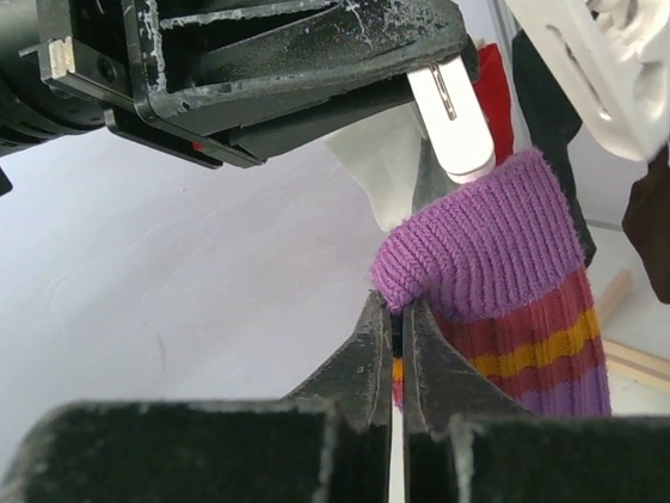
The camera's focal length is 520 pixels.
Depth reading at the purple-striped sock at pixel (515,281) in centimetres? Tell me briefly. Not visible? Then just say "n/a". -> About 14.1 centimetres.
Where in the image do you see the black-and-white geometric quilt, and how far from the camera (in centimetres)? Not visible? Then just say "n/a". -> n/a
